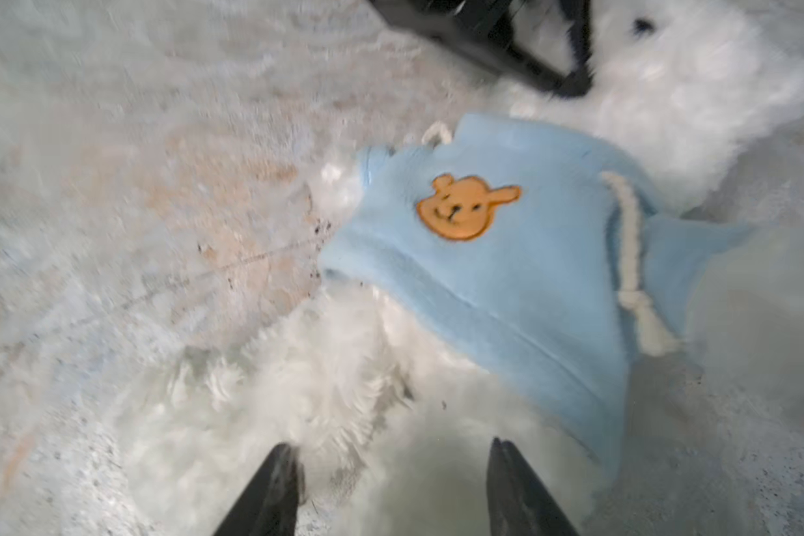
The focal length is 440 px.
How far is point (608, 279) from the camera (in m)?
0.14
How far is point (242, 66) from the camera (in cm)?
31.2
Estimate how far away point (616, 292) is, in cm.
14.5
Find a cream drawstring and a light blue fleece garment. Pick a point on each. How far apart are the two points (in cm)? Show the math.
Cream drawstring: pixel (657, 340), depth ≈ 13.7 cm
Light blue fleece garment: pixel (513, 294), depth ≈ 14.6 cm
Offset across the image ≈ 4.4 cm
Depth offset = 14.6 - 13.7 = 0.9 cm
Distance = √(offset across the image² + depth offset²) = √(4.4² + 0.9²) = 4.5 cm
